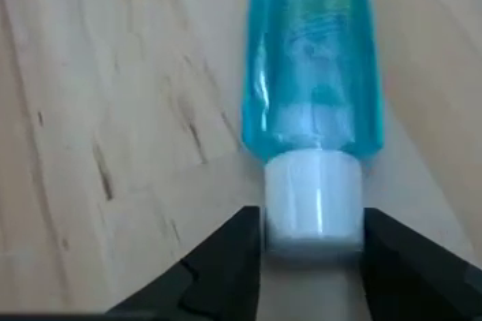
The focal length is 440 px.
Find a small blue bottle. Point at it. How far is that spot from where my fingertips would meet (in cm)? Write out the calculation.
Where the fingertips would meet: pixel (311, 224), depth ≈ 10.9 cm
Small blue bottle: pixel (312, 86), depth ≈ 10.2 cm
Ahead = object depth − fingertip depth = 10.2 − 10.9 = -0.7 cm
Right of the fingertips ≈ -0.1 cm
Down from the fingertips ≈ -3.3 cm
Distance = √(ahead² + right² + down²) = √((-0.7)² + (-0.1)² + (-3.3)²) = 3.4 cm
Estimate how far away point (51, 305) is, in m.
0.11
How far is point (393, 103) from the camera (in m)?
0.13
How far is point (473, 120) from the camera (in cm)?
12.4
